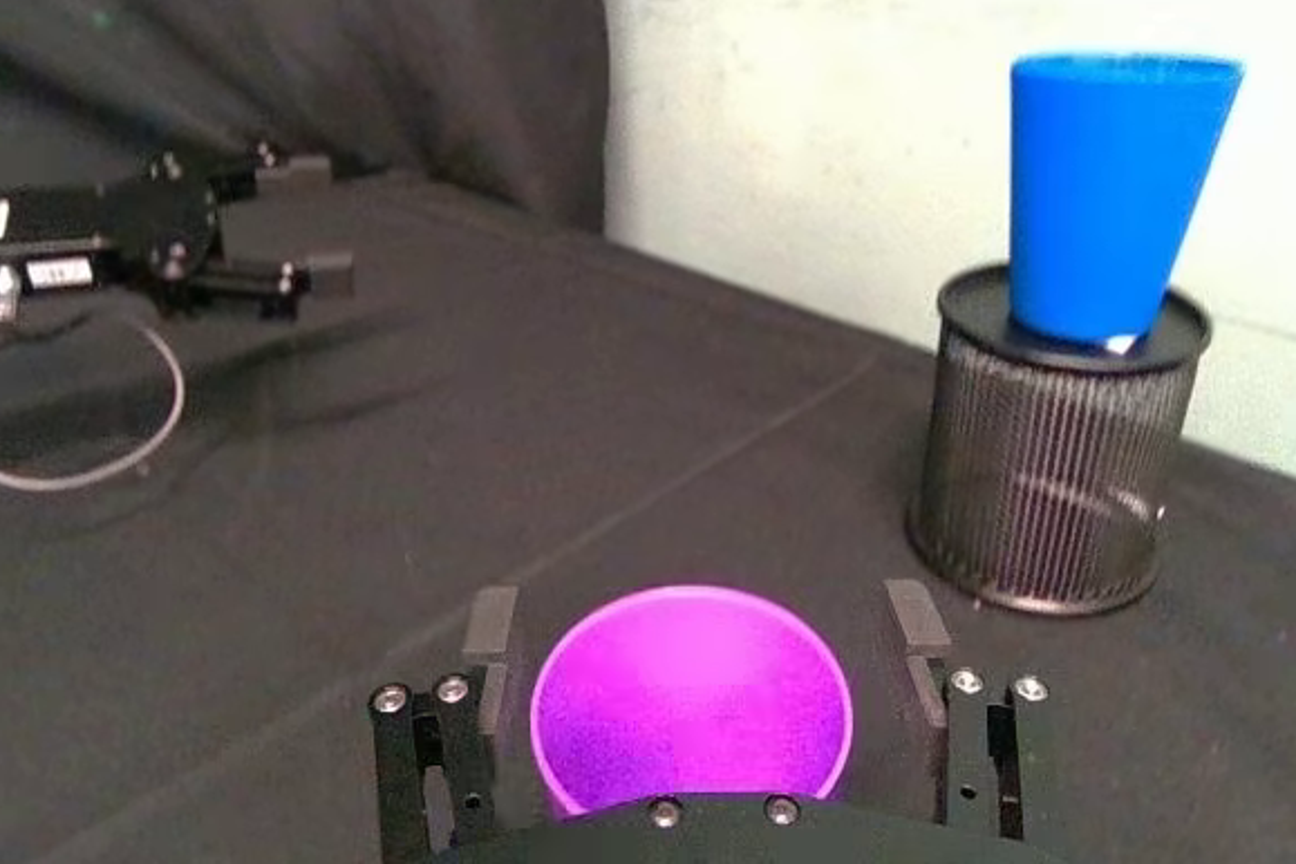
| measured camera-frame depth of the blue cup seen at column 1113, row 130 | 23.9 centimetres |
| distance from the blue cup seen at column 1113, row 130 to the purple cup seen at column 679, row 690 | 18.7 centimetres |
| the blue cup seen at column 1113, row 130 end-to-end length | 9.3 centimetres |
